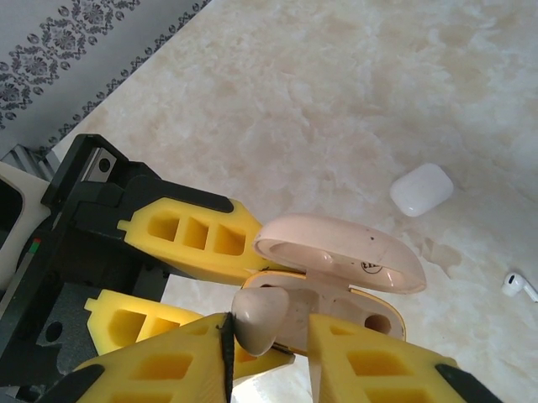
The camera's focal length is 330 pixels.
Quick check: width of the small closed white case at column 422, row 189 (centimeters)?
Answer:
About 6.0cm across.
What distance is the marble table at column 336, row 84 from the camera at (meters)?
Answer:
Approximately 0.432m.
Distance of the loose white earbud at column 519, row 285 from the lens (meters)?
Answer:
The depth is 0.301m.
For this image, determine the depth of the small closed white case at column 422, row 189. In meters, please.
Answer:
I'd say 0.343m.
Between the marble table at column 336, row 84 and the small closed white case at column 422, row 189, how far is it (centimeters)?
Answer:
approx 18.2cm
